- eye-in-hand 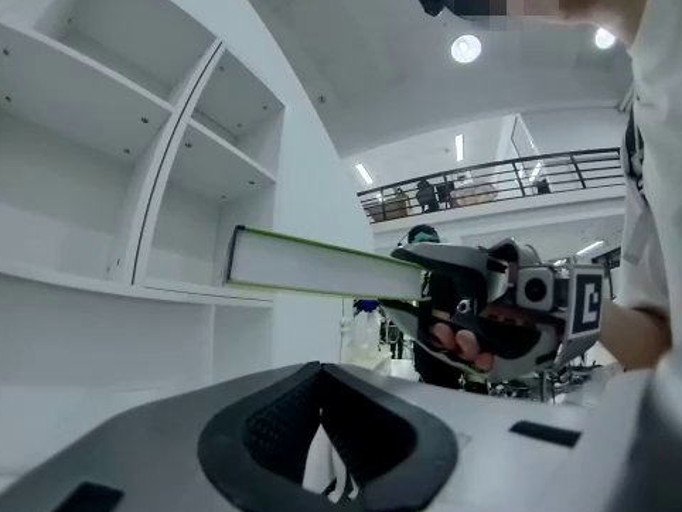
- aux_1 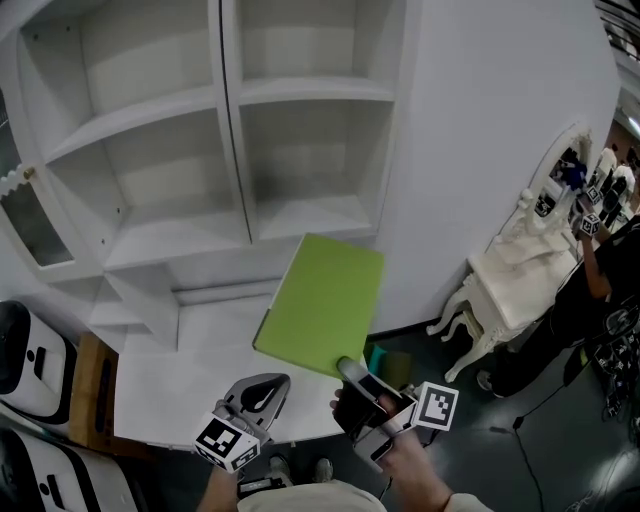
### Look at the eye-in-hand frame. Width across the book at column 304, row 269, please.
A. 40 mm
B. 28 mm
B. 28 mm

